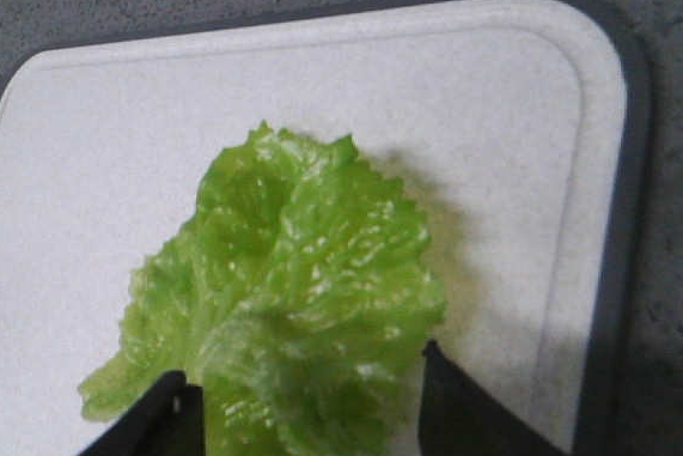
**Question:** How far back from the lens is the lettuce at pixel 293,298? I need it in millimeters.
**Answer:** 154 mm.

**Question:** in gripper frame, up/down to the lettuce at pixel 293,298? I need it in millimeters.
**Answer:** Approximately 4 mm up.

